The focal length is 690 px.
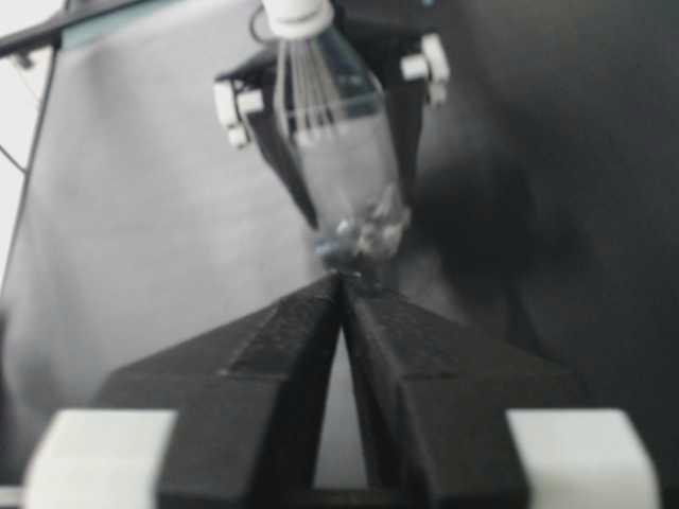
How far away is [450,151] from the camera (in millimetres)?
511

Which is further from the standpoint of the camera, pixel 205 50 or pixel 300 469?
pixel 205 50

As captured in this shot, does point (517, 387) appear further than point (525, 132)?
No

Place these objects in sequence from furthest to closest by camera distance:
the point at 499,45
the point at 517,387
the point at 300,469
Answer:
the point at 499,45 > the point at 300,469 > the point at 517,387

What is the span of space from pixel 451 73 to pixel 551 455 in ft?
1.72

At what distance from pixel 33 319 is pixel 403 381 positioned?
1.635 feet

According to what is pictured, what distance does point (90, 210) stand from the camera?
1.898 feet

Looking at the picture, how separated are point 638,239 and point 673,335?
6.9 cm

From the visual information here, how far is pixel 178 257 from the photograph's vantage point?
520 millimetres

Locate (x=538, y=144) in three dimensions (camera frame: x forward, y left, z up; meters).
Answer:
(0.491, -0.145, 0.085)

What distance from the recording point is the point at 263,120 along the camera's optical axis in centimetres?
44.4

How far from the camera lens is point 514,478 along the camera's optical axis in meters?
0.07

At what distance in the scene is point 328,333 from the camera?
13.2cm

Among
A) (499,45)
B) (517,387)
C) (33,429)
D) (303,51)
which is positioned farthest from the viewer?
(499,45)

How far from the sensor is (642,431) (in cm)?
35.8

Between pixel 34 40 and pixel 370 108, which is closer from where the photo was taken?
pixel 370 108

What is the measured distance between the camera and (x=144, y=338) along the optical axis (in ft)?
1.58

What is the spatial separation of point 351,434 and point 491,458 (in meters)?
0.33

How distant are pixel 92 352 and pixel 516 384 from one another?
450 mm

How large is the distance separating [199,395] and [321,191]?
347mm

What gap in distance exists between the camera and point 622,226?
1.420ft

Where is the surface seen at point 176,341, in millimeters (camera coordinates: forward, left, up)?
(473, 109, -53)

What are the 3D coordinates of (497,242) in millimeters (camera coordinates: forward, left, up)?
(453, -106, 14)
